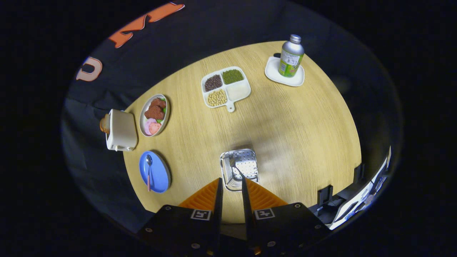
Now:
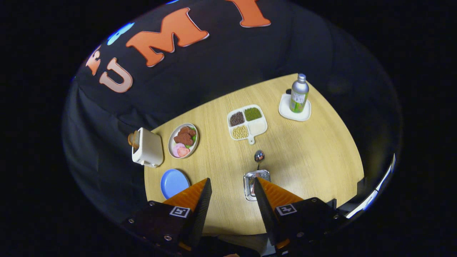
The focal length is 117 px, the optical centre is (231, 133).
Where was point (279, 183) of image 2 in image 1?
[267, 161]
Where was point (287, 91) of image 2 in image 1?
[275, 54]
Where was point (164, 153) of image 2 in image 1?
[137, 133]
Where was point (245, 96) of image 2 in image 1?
[223, 59]
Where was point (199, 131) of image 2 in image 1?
[170, 101]
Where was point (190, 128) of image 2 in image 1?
[160, 99]
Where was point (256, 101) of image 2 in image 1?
[237, 63]
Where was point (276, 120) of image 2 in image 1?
[261, 83]
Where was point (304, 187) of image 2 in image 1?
[296, 167]
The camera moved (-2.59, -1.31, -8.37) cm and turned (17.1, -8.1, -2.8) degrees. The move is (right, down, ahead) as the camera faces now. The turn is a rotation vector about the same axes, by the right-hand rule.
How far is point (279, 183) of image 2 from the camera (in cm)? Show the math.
Match in image 1: (267, 161)
Lens distortion: too large to triangulate
Estimated depth ~ 33.7 cm
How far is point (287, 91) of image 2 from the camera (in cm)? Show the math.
Match in image 1: (275, 54)
Lens distortion: too large to triangulate
Estimated depth ~ 50.4 cm
